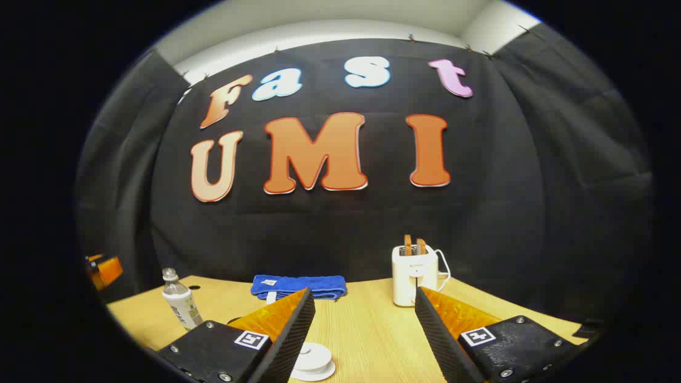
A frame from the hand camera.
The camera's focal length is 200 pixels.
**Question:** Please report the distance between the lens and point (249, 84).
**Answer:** Roughly 77.4cm from the viewpoint.

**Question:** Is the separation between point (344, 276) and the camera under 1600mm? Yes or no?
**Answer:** yes

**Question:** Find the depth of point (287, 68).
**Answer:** About 77.8cm.

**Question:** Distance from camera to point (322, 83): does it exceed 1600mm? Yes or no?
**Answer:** no

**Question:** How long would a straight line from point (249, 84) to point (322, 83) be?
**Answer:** Straight line: 38.7cm.

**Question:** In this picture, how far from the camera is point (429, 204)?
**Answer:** 69.3cm.

